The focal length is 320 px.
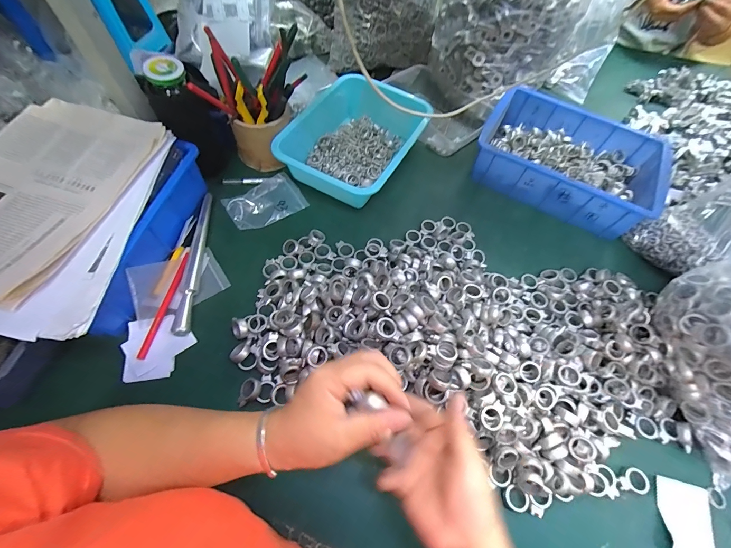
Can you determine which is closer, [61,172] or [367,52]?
[61,172]

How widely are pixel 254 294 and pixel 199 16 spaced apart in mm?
462

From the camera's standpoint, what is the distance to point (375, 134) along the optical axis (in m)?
0.619

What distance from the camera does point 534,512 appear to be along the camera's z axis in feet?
1.154

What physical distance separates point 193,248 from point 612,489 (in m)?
0.620

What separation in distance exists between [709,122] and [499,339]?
75.6 centimetres

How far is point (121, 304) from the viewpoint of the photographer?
0.416 m

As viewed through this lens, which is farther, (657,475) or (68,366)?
(68,366)

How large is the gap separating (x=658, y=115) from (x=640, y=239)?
381mm

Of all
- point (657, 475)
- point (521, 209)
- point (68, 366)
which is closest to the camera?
point (657, 475)

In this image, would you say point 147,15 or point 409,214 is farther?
point 147,15

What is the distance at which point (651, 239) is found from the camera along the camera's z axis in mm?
517

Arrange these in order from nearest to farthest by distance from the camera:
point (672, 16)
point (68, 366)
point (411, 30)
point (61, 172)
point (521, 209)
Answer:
point (68, 366), point (61, 172), point (521, 209), point (411, 30), point (672, 16)

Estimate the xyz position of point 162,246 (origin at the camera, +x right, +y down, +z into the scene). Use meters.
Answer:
(-0.301, -0.040, 0.477)

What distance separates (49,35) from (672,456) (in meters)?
2.125

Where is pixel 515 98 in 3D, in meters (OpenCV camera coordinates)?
(0.294, -0.343, 0.629)

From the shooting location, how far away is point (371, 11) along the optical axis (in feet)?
2.009

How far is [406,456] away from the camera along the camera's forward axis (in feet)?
0.978

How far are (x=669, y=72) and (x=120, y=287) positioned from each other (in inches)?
46.56

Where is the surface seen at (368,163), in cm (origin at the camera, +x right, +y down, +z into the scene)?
(0.6, -20.1, 58.7)

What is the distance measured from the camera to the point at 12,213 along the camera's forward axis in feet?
1.405

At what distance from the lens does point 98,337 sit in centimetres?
42.8

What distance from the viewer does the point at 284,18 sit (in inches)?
27.39
